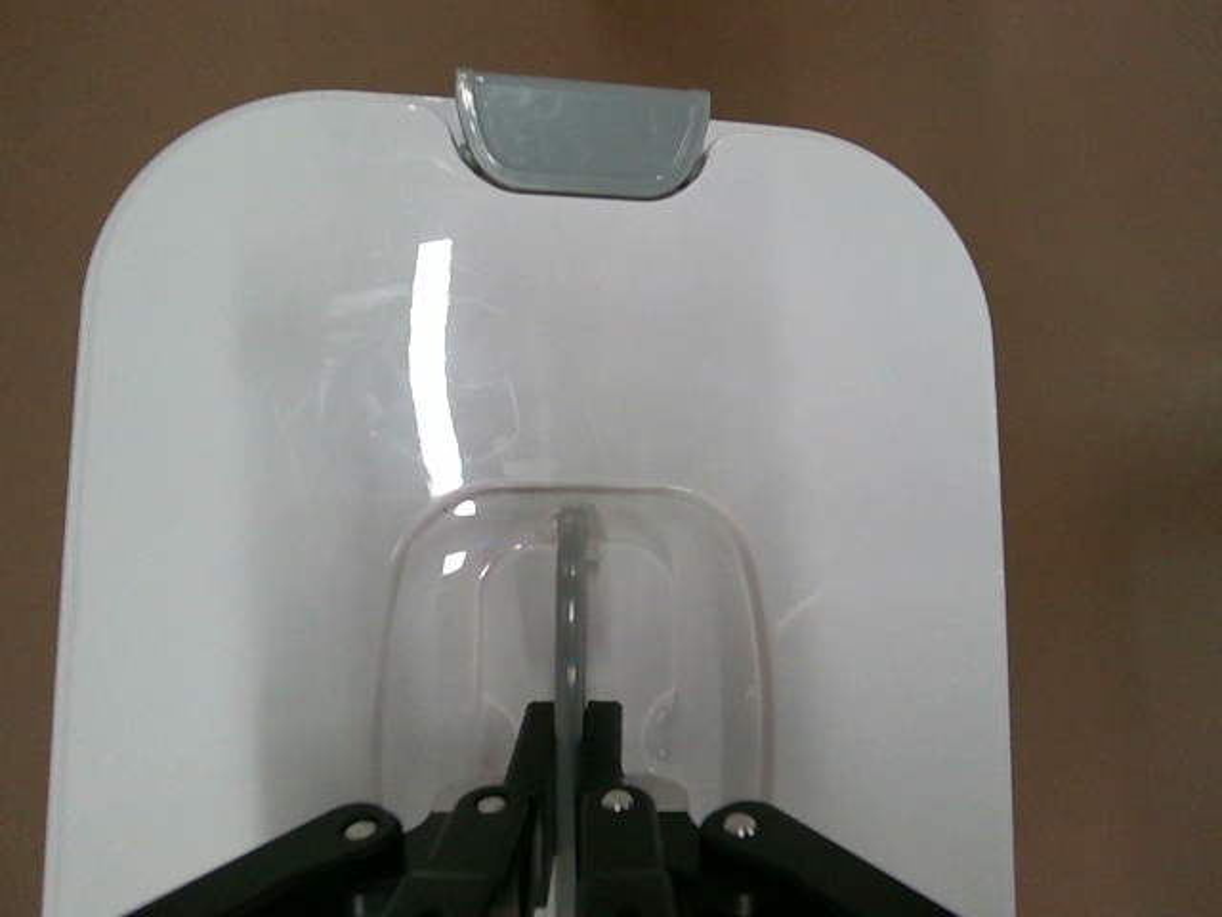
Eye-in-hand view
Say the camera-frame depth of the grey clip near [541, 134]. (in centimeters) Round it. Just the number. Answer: 18
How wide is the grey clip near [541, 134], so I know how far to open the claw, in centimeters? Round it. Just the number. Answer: 3
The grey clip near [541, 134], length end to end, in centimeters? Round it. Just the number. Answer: 6
